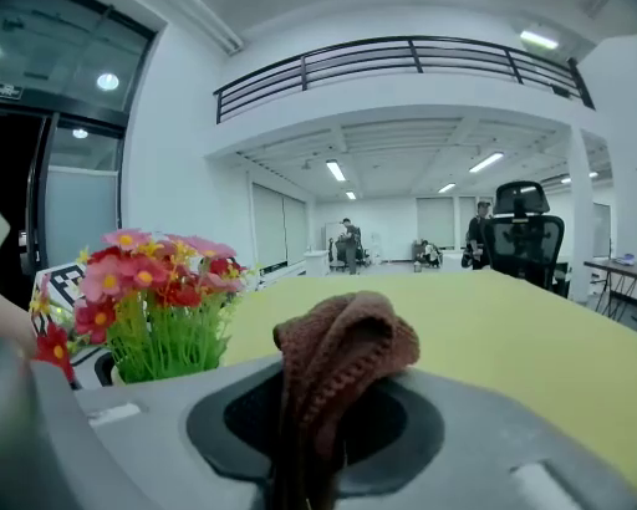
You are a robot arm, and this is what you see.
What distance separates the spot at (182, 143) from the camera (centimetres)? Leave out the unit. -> 213.7
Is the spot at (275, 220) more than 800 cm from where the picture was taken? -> nope
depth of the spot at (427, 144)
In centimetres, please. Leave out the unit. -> 300.8
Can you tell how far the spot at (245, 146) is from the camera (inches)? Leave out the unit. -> 100.5
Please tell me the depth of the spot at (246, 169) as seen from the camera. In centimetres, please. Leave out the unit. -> 358.7
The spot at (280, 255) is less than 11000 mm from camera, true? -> yep
